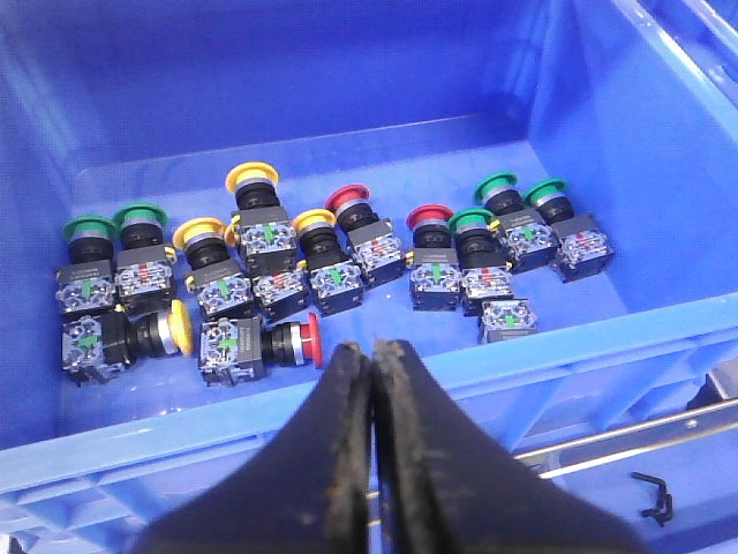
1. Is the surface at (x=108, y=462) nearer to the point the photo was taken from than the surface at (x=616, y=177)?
yes
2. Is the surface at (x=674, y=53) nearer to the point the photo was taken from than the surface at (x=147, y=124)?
yes
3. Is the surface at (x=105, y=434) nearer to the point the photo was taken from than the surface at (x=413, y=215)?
yes
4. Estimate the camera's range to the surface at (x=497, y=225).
43.4 cm
